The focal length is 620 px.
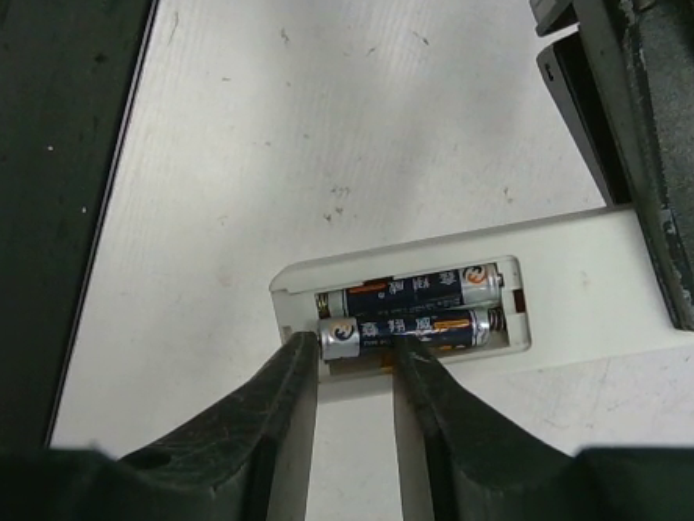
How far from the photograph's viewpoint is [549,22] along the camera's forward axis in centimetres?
15.2

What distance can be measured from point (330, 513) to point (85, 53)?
288mm

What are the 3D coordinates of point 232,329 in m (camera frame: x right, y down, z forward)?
(-0.063, 0.038, 0.343)

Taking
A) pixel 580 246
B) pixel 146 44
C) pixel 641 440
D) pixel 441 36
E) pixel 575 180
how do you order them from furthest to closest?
pixel 641 440
pixel 575 180
pixel 441 36
pixel 146 44
pixel 580 246

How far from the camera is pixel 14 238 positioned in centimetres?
31.9

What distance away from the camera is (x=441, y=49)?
1.152 ft

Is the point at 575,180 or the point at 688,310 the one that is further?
the point at 575,180

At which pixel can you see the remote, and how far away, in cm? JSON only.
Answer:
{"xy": [602, 291], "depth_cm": 14.1}

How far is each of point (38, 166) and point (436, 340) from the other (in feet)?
0.85

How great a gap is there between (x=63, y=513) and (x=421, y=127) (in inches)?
13.31

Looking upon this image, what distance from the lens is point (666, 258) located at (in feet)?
0.44

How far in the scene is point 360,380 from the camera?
5.87 inches

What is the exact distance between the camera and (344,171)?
0.35 metres

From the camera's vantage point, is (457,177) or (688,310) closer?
(688,310)

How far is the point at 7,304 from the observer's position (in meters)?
0.32

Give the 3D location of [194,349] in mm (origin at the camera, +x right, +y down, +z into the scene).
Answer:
(-84, 49, 341)

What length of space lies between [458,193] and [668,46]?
23.8 cm

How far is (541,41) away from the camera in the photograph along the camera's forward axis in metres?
0.36
